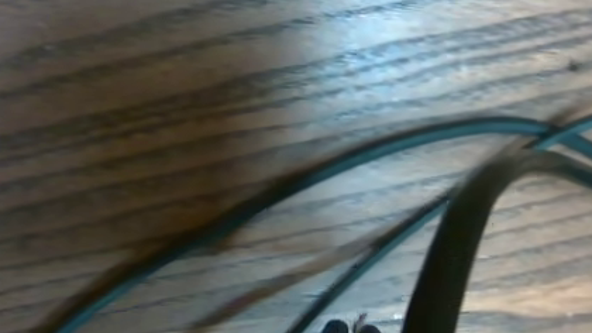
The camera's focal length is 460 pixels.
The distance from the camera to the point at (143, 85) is 4.2 inches.
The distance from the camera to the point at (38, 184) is 4.3 inches.
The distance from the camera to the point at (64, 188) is 4.3 inches.
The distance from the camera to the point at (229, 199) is 4.4 inches.
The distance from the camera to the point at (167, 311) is 4.6 inches.
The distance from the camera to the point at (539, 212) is 4.7 inches.
